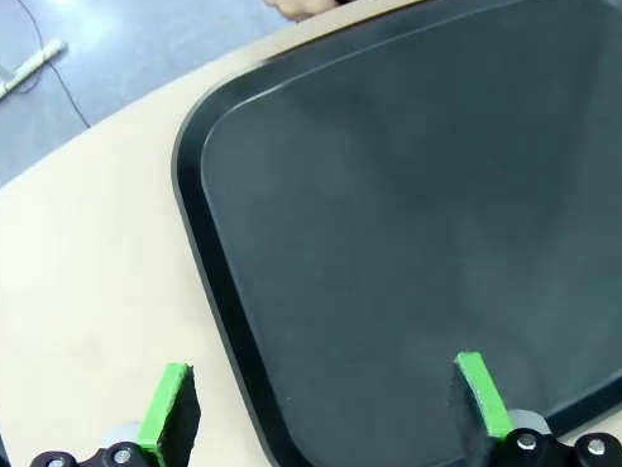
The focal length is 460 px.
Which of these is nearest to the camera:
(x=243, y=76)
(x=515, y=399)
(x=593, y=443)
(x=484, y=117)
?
(x=593, y=443)

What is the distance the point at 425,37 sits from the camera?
10.35 inches

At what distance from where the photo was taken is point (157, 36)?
1379 millimetres

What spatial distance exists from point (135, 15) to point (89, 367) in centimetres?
152.4

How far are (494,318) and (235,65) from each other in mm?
222

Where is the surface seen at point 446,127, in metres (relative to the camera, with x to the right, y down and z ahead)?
(0.077, -0.061, 0.249)

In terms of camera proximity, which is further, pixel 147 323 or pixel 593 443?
pixel 147 323

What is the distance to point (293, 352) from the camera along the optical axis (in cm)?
23.8

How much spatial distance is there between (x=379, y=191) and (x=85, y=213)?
192 millimetres

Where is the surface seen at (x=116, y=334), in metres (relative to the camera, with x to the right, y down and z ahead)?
(-0.120, 0.062, 0.260)

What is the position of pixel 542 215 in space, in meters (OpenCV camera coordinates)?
(0.127, -0.010, 0.230)

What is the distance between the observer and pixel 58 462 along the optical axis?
83mm

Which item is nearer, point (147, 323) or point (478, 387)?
point (478, 387)

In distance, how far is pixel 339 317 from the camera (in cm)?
23.8

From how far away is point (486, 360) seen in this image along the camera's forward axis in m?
0.220

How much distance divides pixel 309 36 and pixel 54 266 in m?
0.229

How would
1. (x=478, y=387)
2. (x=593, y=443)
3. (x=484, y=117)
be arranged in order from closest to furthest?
(x=593, y=443) < (x=478, y=387) < (x=484, y=117)

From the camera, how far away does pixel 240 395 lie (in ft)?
0.739

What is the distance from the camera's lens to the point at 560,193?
23.0 cm

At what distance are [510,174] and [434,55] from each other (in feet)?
0.285

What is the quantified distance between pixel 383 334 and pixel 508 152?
0.124m

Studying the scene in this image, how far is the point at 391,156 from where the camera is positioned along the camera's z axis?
0.822ft

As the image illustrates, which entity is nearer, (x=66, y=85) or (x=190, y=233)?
(x=190, y=233)
